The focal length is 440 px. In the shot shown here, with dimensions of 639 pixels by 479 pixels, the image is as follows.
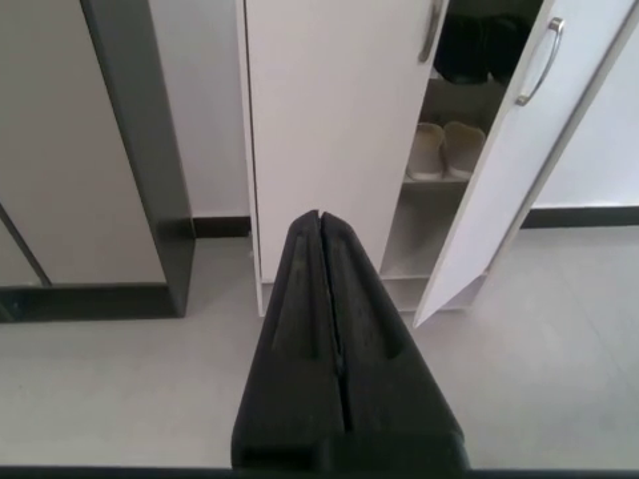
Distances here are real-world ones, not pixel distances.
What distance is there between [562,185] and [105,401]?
1.209m

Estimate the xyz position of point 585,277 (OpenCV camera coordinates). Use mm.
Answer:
(648, 94, 1130)

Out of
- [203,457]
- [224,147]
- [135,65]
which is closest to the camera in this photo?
[135,65]

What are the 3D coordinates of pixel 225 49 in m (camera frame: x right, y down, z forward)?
(-0.178, -0.356, 0.815)

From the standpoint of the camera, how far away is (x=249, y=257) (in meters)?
1.120

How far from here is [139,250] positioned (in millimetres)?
794

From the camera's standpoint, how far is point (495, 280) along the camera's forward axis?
3.621 feet

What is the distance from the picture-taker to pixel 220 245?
113.6cm

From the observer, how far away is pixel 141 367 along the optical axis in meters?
0.900

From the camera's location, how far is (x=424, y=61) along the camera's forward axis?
1.893 feet

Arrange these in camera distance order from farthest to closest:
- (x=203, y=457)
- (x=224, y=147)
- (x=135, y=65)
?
(x=224, y=147)
(x=203, y=457)
(x=135, y=65)

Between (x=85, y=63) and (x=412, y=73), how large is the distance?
0.420 meters

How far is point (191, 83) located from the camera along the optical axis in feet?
2.809

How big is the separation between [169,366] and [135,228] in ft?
1.089

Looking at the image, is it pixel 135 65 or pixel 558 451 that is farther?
pixel 558 451

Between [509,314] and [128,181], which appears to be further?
[509,314]

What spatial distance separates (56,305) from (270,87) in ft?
2.389

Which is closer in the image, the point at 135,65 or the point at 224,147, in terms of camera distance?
the point at 135,65

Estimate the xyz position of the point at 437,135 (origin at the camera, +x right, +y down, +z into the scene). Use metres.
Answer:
(0.226, -0.204, 0.881)

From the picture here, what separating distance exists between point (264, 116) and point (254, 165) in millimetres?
88

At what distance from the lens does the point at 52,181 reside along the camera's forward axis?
2.168 ft

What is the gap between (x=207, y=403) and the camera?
2.834 feet

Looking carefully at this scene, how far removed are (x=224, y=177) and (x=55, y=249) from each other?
1.314 feet
